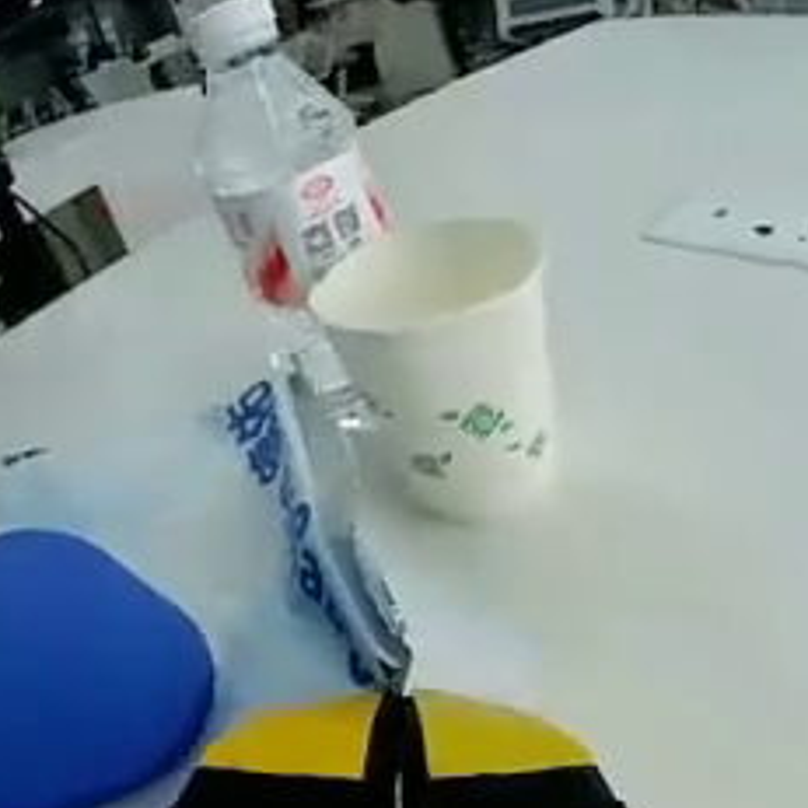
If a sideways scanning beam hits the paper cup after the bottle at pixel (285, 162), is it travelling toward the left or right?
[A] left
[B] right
B
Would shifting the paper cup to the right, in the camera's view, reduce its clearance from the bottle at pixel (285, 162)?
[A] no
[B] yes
A
